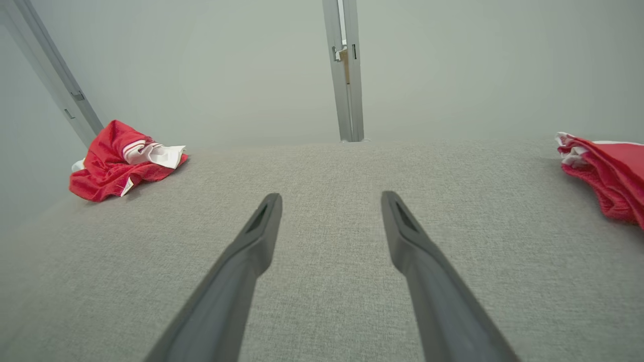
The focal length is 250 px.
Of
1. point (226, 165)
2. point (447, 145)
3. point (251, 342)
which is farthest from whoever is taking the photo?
point (226, 165)

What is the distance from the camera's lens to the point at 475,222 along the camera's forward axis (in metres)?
0.247

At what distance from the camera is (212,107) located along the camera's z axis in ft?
2.722

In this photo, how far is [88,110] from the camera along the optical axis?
92.4 centimetres

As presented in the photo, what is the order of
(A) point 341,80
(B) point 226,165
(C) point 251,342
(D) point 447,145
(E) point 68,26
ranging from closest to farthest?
(C) point 251,342, (D) point 447,145, (B) point 226,165, (A) point 341,80, (E) point 68,26

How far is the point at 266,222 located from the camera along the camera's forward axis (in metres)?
0.092

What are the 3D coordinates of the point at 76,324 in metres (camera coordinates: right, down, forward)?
(-0.236, 0.140, 0.225)

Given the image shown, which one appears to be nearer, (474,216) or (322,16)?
(474,216)

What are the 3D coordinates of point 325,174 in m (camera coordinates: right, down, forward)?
(0.005, -0.007, 0.363)

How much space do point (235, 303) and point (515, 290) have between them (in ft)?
0.712

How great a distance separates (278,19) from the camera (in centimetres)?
63.9

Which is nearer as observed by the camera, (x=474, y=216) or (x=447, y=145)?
(x=474, y=216)

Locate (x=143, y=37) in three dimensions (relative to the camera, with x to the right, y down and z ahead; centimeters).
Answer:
(-55.2, -43.6, 74.8)

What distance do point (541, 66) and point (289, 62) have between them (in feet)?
2.041

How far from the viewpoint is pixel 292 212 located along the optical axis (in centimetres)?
29.7

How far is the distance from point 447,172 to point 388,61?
42.8 centimetres

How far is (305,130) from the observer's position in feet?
2.620

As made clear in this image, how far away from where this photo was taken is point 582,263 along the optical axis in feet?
0.643

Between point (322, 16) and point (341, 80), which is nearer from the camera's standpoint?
point (322, 16)

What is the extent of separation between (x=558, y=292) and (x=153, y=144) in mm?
571

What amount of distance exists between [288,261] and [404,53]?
59.7cm

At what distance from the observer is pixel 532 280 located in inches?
7.52

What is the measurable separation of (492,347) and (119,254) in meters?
0.368
